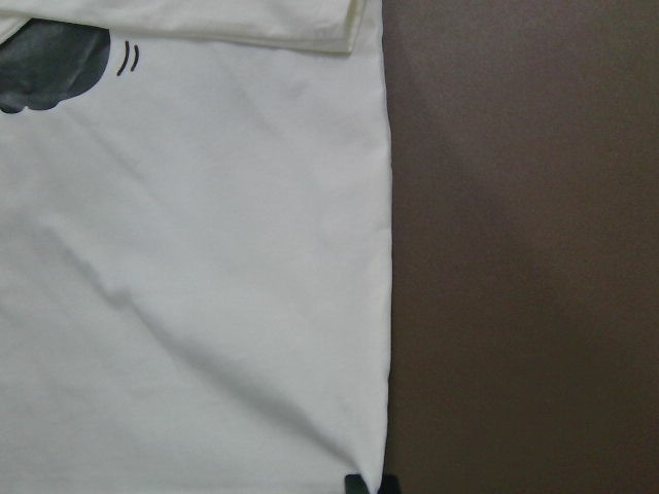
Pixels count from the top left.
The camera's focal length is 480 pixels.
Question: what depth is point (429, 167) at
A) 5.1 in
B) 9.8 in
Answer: B) 9.8 in

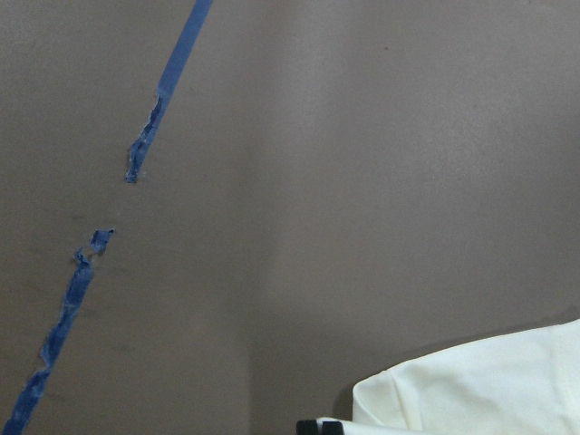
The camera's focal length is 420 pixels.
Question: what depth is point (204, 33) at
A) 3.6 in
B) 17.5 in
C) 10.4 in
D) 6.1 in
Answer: C) 10.4 in

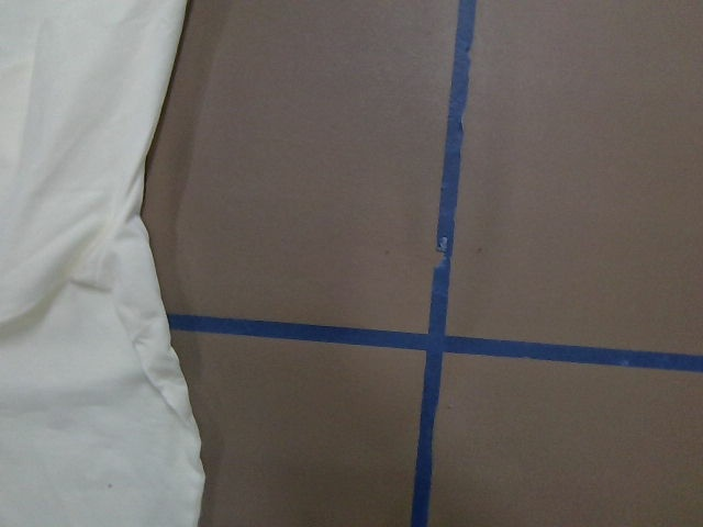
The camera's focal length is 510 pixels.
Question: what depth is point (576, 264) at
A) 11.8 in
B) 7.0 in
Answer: A) 11.8 in

